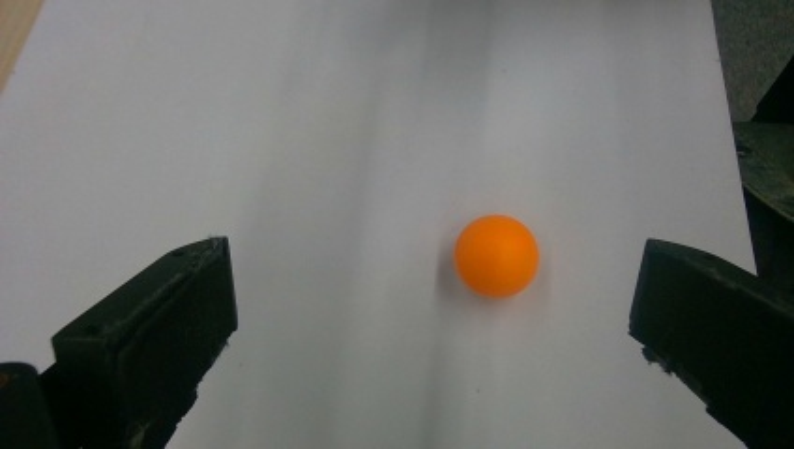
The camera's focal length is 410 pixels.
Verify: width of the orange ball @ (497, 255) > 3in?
no
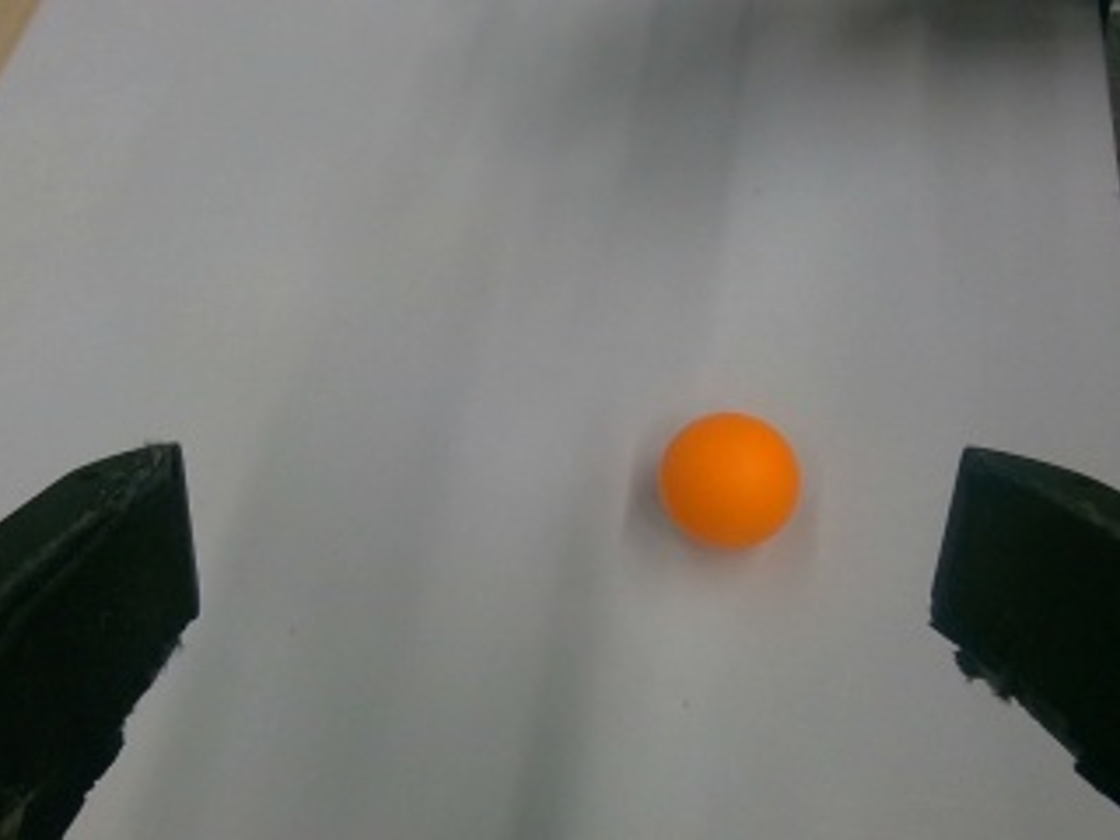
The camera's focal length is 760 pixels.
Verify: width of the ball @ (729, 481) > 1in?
yes
